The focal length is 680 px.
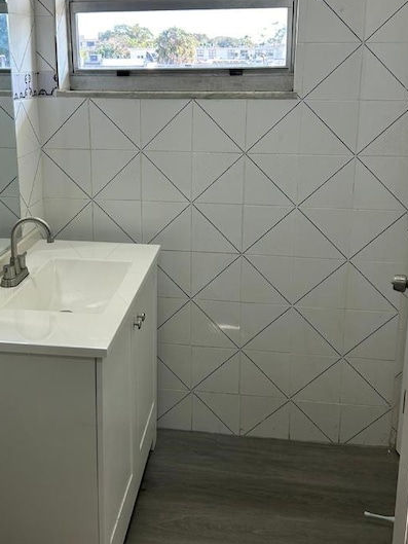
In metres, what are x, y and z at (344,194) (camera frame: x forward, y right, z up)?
(2.63, 0.54, 0.30)

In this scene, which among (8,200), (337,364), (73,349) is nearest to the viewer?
(73,349)

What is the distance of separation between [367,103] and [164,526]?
65.7 inches

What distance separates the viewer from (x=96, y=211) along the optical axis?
9.02 ft

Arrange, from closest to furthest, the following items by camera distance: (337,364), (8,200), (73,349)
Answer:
(73,349)
(8,200)
(337,364)

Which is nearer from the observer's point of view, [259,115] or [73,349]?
[73,349]

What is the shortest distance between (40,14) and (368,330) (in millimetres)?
1792

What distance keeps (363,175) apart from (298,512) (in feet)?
4.09

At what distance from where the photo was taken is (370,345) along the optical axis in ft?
9.14

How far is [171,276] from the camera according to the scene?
2798 millimetres

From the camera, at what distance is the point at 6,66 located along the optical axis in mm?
2292

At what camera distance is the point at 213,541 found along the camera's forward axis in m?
2.35

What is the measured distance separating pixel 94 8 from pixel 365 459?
211cm

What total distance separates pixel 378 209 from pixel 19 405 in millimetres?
1527

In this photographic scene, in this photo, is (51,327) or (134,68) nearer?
(51,327)

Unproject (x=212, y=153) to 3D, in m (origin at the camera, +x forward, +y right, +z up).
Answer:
(2.62, 0.03, 0.46)

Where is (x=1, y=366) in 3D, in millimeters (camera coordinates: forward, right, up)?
(1820, -545, -254)

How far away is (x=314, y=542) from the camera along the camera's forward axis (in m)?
2.37

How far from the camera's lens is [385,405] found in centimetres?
285

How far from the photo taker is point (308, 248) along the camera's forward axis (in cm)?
271

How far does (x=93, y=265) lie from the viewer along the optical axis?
2.47m

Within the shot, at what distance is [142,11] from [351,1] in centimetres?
81
